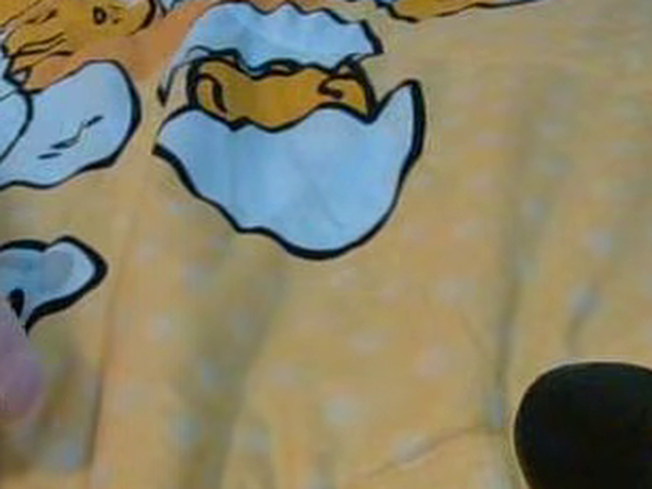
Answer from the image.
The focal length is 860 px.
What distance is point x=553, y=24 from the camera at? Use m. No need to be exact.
It's about 0.46m away.
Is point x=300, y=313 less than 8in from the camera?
No.
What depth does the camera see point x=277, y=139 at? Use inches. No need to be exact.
The camera is 16in from point x=277, y=139.
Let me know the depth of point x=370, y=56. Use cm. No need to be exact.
The depth is 47cm.
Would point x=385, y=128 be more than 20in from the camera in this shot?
No.
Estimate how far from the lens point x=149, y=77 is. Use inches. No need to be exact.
20in.
